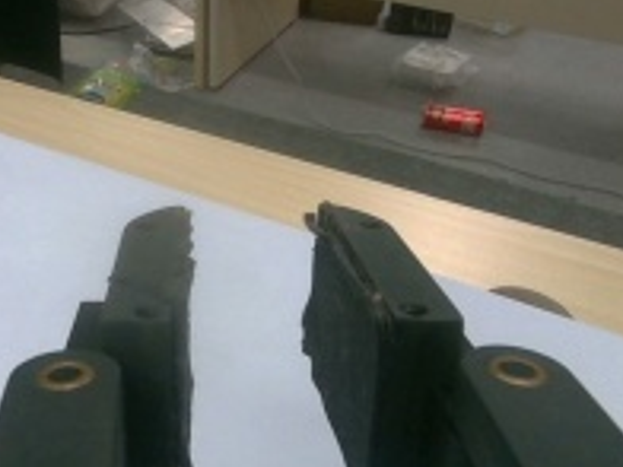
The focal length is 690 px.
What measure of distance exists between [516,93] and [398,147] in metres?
0.482

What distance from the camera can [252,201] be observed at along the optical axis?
0.429m

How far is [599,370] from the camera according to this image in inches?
12.82

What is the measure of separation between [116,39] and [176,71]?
32.0cm

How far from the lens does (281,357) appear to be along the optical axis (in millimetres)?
310

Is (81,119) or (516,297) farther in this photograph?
(81,119)

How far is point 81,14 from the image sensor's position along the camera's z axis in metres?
2.191

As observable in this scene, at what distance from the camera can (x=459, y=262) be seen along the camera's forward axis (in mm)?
406

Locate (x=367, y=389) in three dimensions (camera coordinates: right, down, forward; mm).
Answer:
(6, 18, 81)

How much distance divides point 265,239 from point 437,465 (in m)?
0.291

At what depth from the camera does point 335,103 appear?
73.64 inches

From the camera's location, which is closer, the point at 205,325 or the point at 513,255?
the point at 205,325

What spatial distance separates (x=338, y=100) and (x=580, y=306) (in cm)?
154.7

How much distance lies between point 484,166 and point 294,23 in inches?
35.09

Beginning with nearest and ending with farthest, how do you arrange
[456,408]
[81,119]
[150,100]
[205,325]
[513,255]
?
[456,408]
[205,325]
[513,255]
[81,119]
[150,100]

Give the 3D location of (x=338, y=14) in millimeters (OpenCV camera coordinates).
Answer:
(80, -714, 2277)

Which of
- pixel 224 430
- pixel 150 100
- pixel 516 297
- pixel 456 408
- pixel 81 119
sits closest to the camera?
pixel 456 408

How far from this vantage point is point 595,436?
0.213ft

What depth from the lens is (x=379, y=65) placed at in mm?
2072

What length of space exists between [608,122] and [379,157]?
0.655 meters

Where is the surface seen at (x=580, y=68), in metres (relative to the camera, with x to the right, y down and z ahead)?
(0.770, -0.486, 2.167)

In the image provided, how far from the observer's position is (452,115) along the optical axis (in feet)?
5.876

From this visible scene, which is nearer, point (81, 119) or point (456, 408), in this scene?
point (456, 408)
